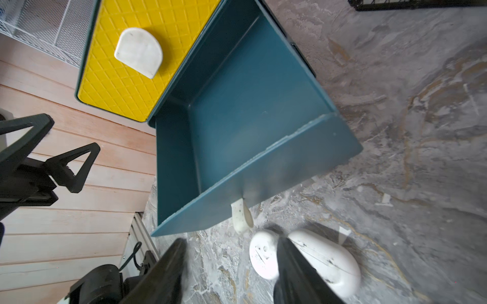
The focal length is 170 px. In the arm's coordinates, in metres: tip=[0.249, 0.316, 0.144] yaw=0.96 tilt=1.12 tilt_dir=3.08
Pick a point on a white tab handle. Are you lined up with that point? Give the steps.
White tab handle: pixel (241, 215)
Where the gripper would land, going straight down: (318, 240)
Error right in the image ≈ -0.018 m
Error up in the image ≈ 0.018 m
Image right, in the arm's axes = (cos(yaw), sin(yaw)) = (cos(0.96), sin(0.96)) = (0.574, 0.819)
Image up, in the arm's axes = (-sin(yaw), cos(yaw)) = (-0.819, 0.574)
Move = error right × image right + error up × image up = -0.018 × (0.574, 0.819) + 0.018 × (-0.819, 0.574) = (-0.025, -0.004) m
New position = tip + move = (0.249, 0.316) + (-0.025, -0.004) = (0.224, 0.312) m
Length of the move = √((-0.025)² + (-0.004)²) = 0.025 m
Lined up (within 0.02 m)? 0.025 ≥ 0.02, so no
